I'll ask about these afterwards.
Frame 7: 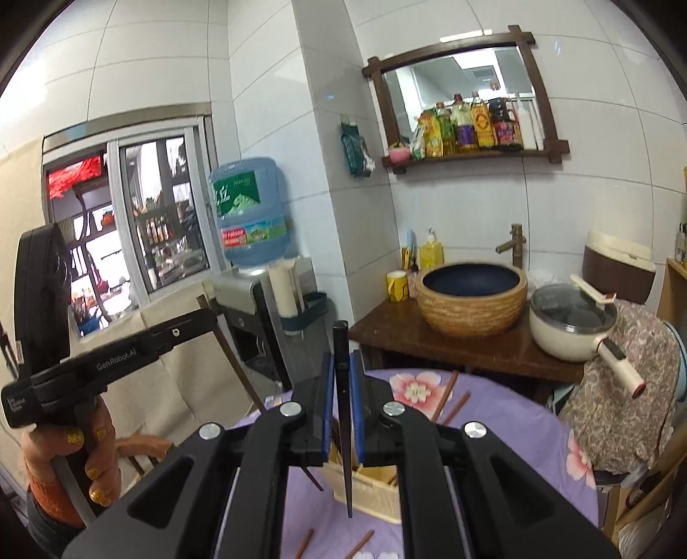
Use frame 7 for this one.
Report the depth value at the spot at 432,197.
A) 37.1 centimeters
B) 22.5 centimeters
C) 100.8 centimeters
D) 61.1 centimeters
C
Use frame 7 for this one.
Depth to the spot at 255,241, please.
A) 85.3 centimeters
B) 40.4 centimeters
A
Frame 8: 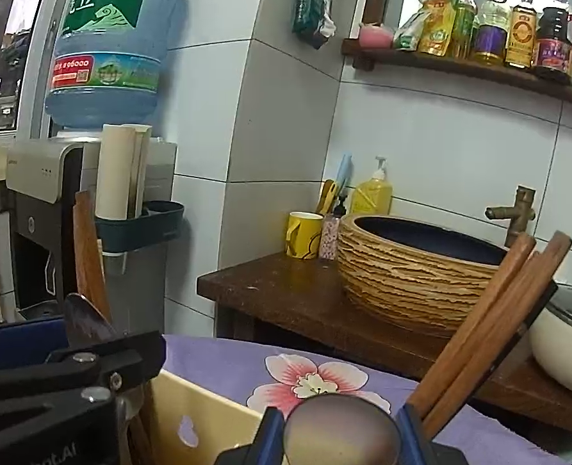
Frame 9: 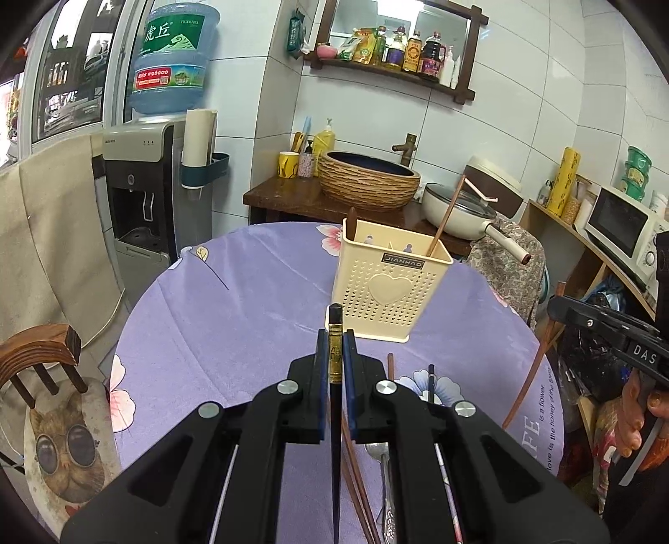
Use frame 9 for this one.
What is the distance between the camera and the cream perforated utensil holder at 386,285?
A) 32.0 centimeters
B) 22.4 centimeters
A
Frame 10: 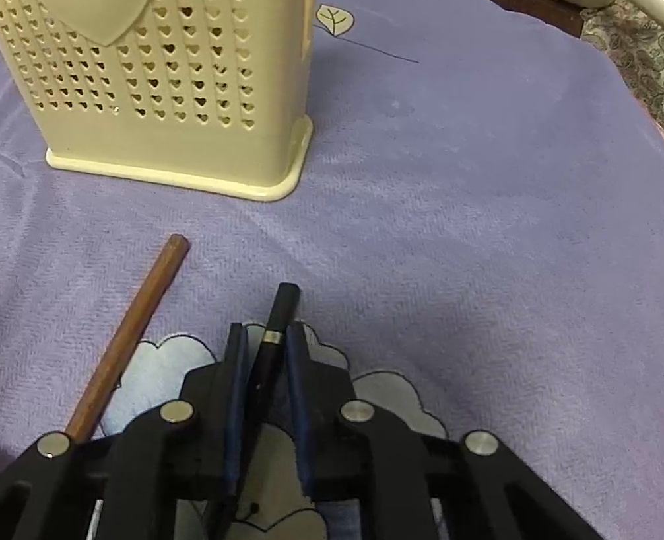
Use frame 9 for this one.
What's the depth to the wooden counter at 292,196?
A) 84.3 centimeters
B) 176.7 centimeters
A
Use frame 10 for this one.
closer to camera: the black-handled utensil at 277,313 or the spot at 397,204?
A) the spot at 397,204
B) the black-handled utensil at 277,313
B
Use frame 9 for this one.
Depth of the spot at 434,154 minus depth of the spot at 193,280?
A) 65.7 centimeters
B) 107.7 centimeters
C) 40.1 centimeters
A
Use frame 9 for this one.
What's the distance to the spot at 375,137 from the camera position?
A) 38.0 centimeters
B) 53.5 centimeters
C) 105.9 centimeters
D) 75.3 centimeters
C
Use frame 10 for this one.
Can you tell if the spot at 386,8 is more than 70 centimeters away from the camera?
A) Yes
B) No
B
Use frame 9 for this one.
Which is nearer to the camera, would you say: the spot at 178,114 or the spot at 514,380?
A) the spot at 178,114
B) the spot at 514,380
B
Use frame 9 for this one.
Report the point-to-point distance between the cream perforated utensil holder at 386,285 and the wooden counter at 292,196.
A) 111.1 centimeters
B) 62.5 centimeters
B
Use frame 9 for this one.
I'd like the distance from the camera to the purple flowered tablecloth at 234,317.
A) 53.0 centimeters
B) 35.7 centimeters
B
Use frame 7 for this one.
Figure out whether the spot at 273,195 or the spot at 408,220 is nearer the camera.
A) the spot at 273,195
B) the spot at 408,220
A
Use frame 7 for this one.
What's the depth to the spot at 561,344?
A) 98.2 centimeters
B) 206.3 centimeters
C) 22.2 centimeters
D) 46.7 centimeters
D
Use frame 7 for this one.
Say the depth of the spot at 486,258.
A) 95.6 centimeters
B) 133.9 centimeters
A
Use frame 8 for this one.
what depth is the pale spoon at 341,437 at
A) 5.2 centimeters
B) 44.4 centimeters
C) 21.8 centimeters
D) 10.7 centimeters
D
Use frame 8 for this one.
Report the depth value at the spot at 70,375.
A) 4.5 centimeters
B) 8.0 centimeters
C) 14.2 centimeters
B
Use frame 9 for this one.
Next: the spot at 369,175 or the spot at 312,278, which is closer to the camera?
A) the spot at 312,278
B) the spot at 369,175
A
